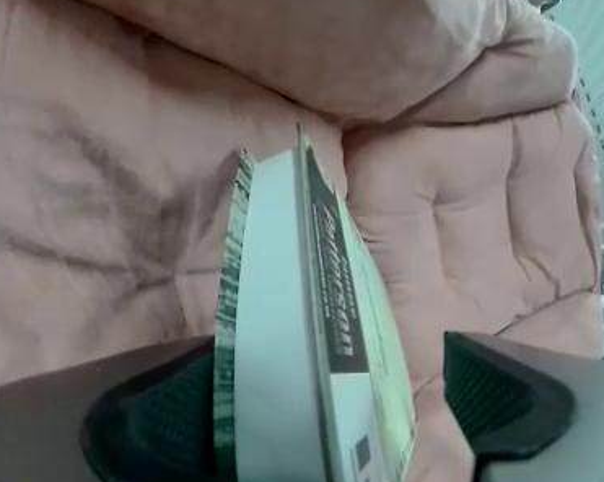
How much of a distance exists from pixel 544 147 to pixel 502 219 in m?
0.145

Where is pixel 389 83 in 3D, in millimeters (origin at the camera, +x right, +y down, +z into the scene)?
(65, -121, 158)

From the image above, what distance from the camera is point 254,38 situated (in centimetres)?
9.2

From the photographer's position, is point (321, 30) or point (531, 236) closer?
point (321, 30)

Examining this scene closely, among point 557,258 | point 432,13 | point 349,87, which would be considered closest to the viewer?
point 432,13

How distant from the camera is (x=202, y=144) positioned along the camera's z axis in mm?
116

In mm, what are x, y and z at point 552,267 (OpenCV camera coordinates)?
(421, 59, 292)

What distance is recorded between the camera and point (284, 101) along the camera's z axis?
153 millimetres

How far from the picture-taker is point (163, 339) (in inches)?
5.06

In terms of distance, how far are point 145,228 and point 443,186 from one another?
0.330 meters

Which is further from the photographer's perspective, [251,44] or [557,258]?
[557,258]

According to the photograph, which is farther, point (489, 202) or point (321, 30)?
point (489, 202)

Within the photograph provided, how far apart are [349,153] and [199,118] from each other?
0.185 m

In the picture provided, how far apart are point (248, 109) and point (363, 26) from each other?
0.078m

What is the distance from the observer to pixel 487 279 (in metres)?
0.312

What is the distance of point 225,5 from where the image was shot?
0.236 feet

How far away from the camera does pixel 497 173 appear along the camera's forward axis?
0.955ft

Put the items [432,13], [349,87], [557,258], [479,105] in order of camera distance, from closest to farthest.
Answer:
[432,13]
[349,87]
[479,105]
[557,258]

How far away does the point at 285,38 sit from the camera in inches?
3.73

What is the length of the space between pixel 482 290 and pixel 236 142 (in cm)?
37.9

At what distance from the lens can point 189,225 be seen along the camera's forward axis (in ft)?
0.410

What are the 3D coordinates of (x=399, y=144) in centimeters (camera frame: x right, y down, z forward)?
(11.6, -11.7, 26.5)

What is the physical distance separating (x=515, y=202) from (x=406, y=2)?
372 millimetres
